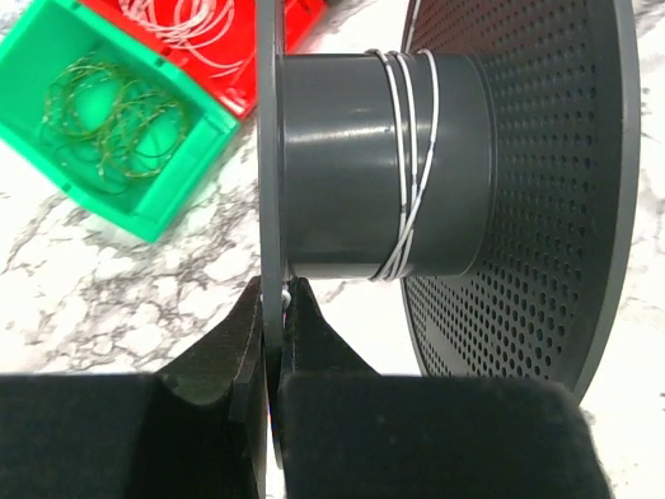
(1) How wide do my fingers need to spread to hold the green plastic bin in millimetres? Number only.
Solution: 119
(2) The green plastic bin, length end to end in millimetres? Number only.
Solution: 187
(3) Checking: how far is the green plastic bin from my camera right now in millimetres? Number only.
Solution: 412
